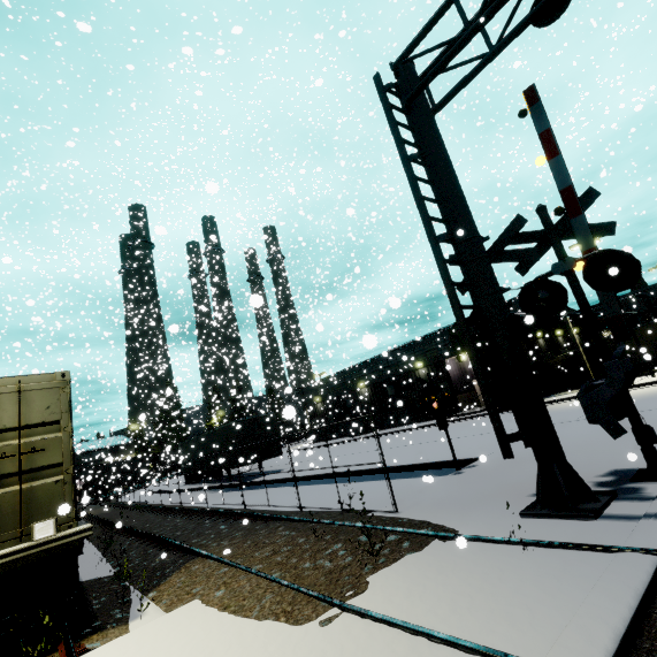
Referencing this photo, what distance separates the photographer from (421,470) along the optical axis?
13142mm

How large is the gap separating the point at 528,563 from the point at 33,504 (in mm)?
7259

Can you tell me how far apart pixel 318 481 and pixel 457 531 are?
13.6m

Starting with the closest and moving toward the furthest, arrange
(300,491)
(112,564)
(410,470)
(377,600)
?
(377,600) → (112,564) → (410,470) → (300,491)

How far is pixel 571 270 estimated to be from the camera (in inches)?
267

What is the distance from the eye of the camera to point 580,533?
4.72m

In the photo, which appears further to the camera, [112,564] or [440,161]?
[112,564]

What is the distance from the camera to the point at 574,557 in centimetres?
416

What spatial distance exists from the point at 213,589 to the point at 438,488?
5.35 metres

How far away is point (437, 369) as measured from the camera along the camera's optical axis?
1391 inches

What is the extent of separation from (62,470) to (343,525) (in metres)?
5.19

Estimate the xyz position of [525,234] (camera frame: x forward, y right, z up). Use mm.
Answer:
(7586, 4137, 1980)

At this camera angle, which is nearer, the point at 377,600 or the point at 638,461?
the point at 377,600

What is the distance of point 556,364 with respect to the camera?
34507 millimetres

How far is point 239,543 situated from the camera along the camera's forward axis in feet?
27.6

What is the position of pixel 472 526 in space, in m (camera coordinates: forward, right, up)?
(5.92, 2.31, -3.15)

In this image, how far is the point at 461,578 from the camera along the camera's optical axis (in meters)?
4.37

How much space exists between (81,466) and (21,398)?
71634 millimetres

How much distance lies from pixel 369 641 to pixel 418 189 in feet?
22.6

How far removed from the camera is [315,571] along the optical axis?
18.5ft

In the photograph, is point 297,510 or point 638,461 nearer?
point 638,461

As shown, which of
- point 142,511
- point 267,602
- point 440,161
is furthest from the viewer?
point 142,511

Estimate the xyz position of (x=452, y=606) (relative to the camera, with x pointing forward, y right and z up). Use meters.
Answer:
(3.82, 1.28, -2.85)
